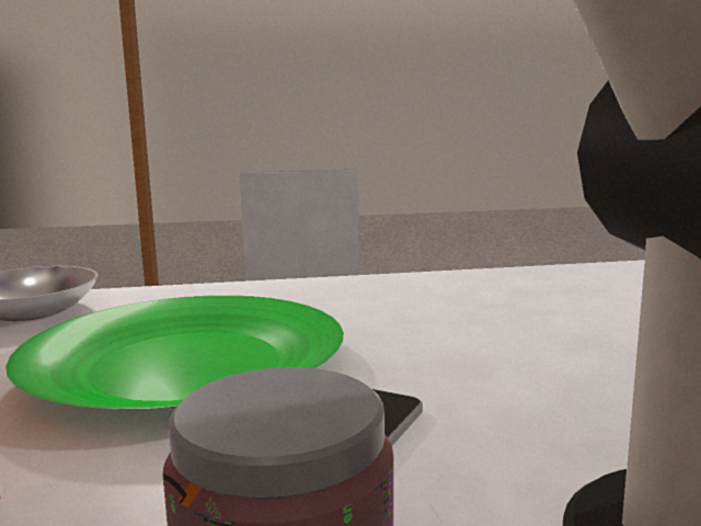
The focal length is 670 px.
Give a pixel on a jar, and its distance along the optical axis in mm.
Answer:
[279, 453], 215 mm

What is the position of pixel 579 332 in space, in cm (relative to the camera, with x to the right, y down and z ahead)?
(21.0, 6.4, 60.9)

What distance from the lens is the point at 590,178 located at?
266mm

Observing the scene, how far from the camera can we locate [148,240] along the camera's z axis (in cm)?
283.9

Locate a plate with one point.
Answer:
[169, 349]

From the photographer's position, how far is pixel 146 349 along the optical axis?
22.84 inches

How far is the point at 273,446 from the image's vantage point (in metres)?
0.219

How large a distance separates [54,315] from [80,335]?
5.18 inches

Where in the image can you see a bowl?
[29, 287]

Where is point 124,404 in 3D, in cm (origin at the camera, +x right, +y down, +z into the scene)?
(-14.8, 9.3, 44.8)

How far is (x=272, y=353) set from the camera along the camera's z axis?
22.19 inches

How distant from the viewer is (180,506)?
0.740 feet

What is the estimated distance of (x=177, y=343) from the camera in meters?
0.592

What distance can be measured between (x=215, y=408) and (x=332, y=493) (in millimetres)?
56

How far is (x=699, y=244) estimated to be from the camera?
0.697 ft

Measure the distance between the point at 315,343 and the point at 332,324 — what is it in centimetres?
2.9
